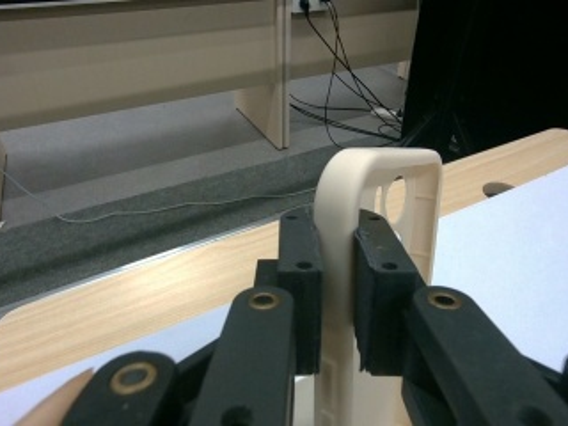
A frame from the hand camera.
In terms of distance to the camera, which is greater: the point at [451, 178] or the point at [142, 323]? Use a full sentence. Comparing how far the point at [451, 178] and the point at [142, 323] are from the camera, the farther is the point at [451, 178].
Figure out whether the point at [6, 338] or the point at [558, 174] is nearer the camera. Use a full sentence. Between the point at [558, 174] and the point at [6, 338], the one that comes first in depth is the point at [6, 338].
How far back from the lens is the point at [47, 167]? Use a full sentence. The camera is separated from the point at [47, 167] by 178.8 centimetres.
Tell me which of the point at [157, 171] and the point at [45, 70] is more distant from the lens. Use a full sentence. Out of the point at [157, 171] and the point at [45, 70], the one further from the camera is the point at [157, 171].
